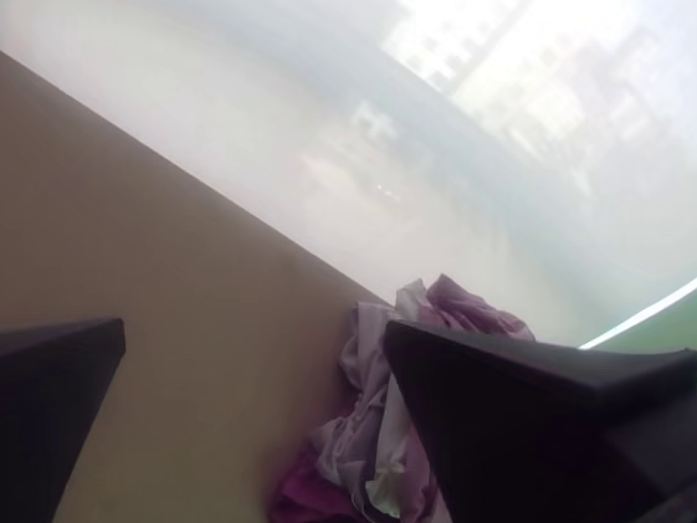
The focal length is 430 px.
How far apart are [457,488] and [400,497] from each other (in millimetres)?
337

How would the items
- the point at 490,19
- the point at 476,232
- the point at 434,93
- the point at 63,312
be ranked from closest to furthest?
the point at 63,312 < the point at 490,19 < the point at 434,93 < the point at 476,232

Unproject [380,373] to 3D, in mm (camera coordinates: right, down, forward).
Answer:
(41, 130, 489)

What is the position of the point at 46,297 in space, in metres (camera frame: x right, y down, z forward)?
(-0.307, 0.045, 0.361)

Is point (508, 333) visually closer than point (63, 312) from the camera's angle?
No

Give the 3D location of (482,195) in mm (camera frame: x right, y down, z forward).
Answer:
(209, -96, 629)

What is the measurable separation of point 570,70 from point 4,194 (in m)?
0.715

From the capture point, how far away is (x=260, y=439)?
433 mm

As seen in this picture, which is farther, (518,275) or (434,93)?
(518,275)

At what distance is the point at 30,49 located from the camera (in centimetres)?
53.6

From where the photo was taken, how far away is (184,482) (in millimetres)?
366

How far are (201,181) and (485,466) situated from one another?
0.540 meters

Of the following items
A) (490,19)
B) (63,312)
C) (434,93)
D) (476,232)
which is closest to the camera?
(63,312)

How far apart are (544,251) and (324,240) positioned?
1.220 feet

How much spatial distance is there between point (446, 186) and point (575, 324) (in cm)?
41.2

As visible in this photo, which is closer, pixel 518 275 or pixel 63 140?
pixel 63 140

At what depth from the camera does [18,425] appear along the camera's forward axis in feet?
0.169

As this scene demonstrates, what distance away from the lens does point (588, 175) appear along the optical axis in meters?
0.552

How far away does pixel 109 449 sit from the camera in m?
0.338

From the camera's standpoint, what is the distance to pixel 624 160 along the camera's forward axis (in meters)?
0.515

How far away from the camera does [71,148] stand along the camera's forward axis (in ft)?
1.466

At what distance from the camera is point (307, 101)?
23.01 inches

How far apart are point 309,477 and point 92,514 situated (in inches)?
8.82
